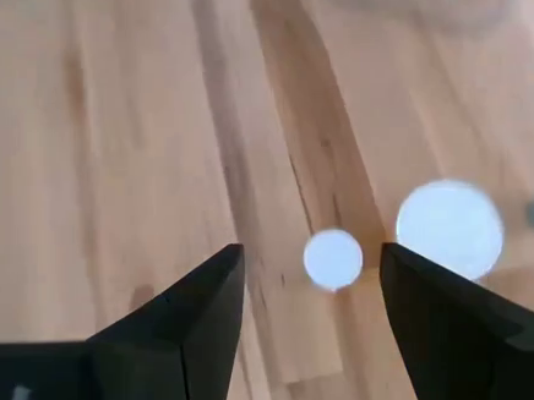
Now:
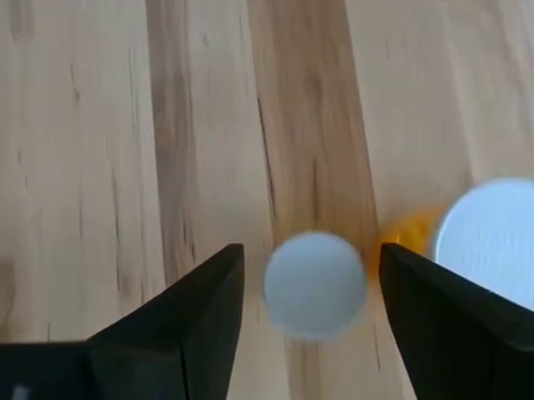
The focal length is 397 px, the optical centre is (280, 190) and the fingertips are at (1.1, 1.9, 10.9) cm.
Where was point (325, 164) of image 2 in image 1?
[341, 195]
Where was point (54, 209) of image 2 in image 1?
[171, 245]
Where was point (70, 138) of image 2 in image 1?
[176, 201]
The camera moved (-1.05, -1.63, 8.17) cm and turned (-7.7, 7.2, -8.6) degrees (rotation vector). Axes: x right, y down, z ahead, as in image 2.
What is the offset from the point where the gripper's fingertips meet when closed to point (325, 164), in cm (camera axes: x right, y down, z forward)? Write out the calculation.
Same point in image 1: (341, 195)
Lens distortion: small
With the camera's turn undone = (341, 195) rotated by (7.7, -7.2, 8.6) degrees = (294, 147)
Disparity in x = 294 - 325 = -31 px
Pixels from centre = 294 - 280 = 14 px
Depth = (focal length * move right - pixels from centre * move ahead) / disparity = (397 * (-1.05) - 14 * 8.17) / (-31) = (-416.85 - 114.38) / (-31) = -531.23 / (-31) = 17.1 cm
Right of the camera = (x - centre x) * depth / focal length = (325 - 280) * 17.1 / 397 = 1.9 cm
Down from the camera = (y - centre y) * depth / focal length = (164 - 190) * 17.1 / 397 = -1.1 cm
Offset = (right, down, depth) - fingertips = (1.9, -1.1, 17.1) - (1.1, 1.9, 10.9) = (0.8, -3.0, 6.2) cm
Is that point where the fingertips would close? no
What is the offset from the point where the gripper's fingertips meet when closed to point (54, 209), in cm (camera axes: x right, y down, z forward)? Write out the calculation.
Same point in image 1: (171, 245)
Lens distortion: small
With the camera's turn undone = (171, 245) rotated by (7.7, -7.2, 8.6) degrees = (113, 171)
Disparity in x = 113 - 54 = 59 px
Pixels from centre = 113 - 280 = -167 px
Depth = (focal length * move right - pixels from centre * move ahead) / disparity = (397 * (-1.05) - (-167) * 8.17) / 59 = (-416.85 - (-1364.39)) / 59 = 947.54 / 59 = 16.1 cm
Right of the camera = (x - centre x) * depth / focal length = (54 - 280) * 16.1 / 397 = -9.2 cm
Down from the camera = (y - centre y) * depth / focal length = (209 - 190) * 16.1 / 397 = 0.8 cm
Offset = (right, down, depth) - fingertips = (-9.2, 0.8, 16.1) - (1.1, 1.9, 10.9) = (-10.3, -1.1, 5.2) cm
Is that point where the fingertips would close? no
